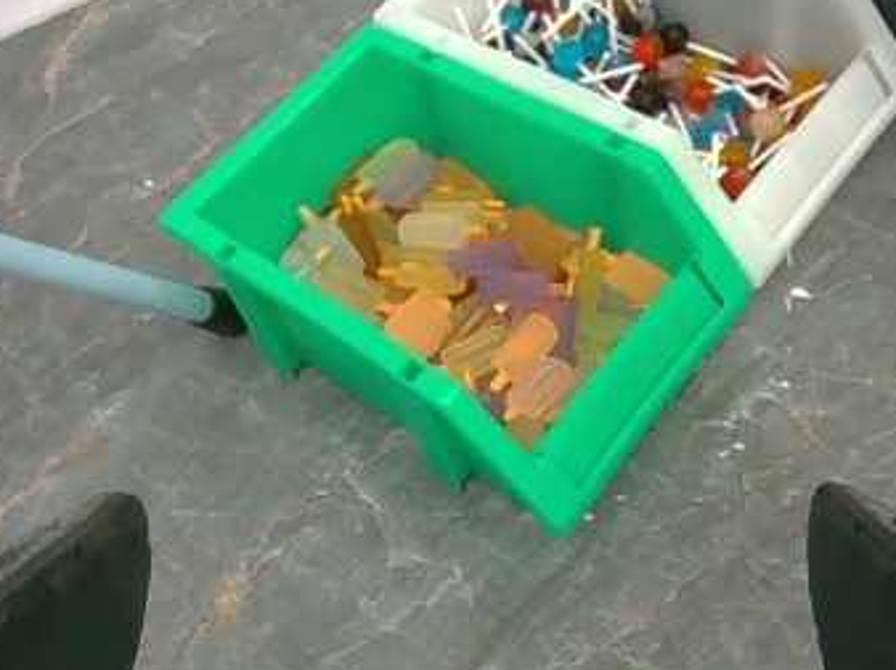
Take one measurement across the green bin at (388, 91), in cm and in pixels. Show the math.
True size ≈ 18.4 cm
Opposite edges: (274, 111), (661, 407)
Size in the image = √((661 − 274)² + (407 − 111)²) = 487 px
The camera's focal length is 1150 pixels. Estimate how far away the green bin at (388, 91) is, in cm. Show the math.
Distance from the camera = focal length × true size / size in the image = 1150 × 18.4 / 487 = 43.4 cm
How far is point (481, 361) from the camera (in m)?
0.430
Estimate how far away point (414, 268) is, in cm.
45.3
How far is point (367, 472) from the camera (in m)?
0.439
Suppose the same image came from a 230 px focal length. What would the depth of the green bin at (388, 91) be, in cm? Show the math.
Distance from the camera = focal length × true size / size in the image = 230 × 18.4 / 487 = 8.7 cm
